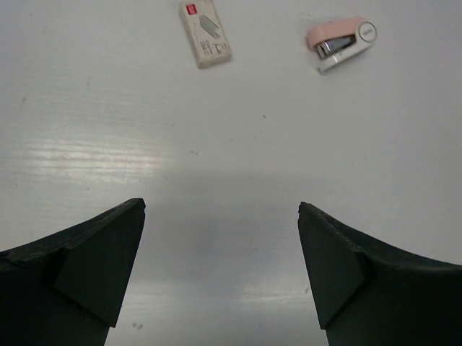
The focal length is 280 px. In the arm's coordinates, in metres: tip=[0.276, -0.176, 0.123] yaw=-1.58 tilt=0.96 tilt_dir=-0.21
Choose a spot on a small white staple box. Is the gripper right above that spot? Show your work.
Small white staple box: pixel (206, 32)
Spot straight below the gripper: (190, 199)
Gap right in the image ≈ 0.009 m
Gap up in the image ≈ 0.146 m
Image right, in the arm's axes = (cos(yaw), sin(yaw)) = (cos(-1.58), sin(-1.58)) = (-0.009, -1.000)
Image up, in the arm's axes = (-sin(yaw), cos(yaw)) = (1.000, -0.009)
Move = gap right · image right + gap up · image up = 0.009 · (-0.009, -1.000) + 0.146 · (1.000, -0.009) = (0.146, -0.010) m
Target = tip + move = (0.276, -0.176) + (0.146, -0.010) = (0.422, -0.186) m
Length of the move = √(0.146² + (-0.010)²) = 0.146 m
Lined up (within 0.02 m)? 0.146 ≥ 0.02, so no
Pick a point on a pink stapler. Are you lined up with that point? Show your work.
Pink stapler: pixel (343, 42)
Spot straight below the gripper: (190, 199)
Gap right in the image ≈ 0.143 m
Gap up in the image ≈ 0.152 m
Image right, in the arm's axes = (cos(yaw), sin(yaw)) = (cos(-1.58), sin(-1.58)) = (-0.009, -1.000)
Image up, in the arm's axes = (-sin(yaw), cos(yaw)) = (1.000, -0.009)
Move = gap right · image right + gap up · image up = 0.143 · (-0.009, -1.000) + 0.152 · (1.000, -0.009) = (0.151, -0.144) m
Target = tip + move = (0.276, -0.176) + (0.151, -0.144) = (0.427, -0.320) m
Length of the move = √(0.151² + (-0.144)²) = 0.209 m
Lined up (within 0.02 m)? 0.209 ≥ 0.02, so no
